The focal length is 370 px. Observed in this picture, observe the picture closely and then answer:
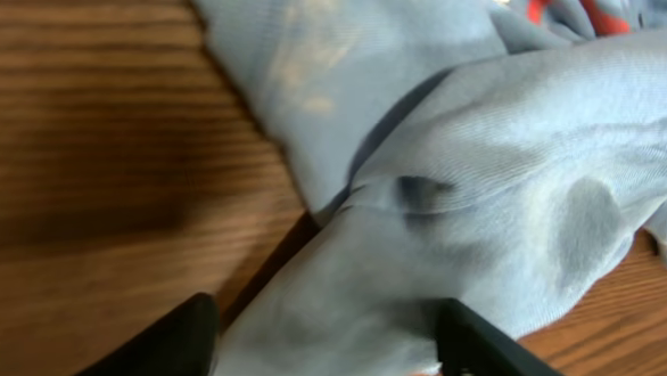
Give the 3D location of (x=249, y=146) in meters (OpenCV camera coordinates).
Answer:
(-0.027, -0.013, 0.118)

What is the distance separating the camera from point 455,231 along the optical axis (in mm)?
112

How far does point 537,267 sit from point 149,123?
12.8 cm

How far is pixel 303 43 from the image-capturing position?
0.111 metres

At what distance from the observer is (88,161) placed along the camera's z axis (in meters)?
0.107

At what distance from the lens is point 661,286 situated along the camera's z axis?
19.2cm

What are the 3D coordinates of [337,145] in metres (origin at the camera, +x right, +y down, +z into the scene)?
(0.001, -0.014, 0.121)

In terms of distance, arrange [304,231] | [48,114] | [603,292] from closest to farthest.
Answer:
[48,114], [304,231], [603,292]

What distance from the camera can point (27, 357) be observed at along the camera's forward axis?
0.114 metres

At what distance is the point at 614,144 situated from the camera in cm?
12.6

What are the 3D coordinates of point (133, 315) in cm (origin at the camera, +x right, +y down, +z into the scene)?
(-6.6, 4.2, 12.0)

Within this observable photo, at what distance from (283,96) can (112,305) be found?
87 mm

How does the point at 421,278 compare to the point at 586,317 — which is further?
the point at 586,317

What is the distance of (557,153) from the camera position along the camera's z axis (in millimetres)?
116

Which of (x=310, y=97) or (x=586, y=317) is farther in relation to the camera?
(x=586, y=317)

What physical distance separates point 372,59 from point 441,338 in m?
0.084

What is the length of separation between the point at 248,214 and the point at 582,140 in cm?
11.2

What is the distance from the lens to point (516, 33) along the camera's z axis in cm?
12.8

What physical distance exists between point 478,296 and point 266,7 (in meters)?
0.108

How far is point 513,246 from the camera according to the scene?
11.3cm

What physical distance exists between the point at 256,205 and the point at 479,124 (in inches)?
2.94

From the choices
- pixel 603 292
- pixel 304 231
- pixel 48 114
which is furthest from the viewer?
pixel 603 292
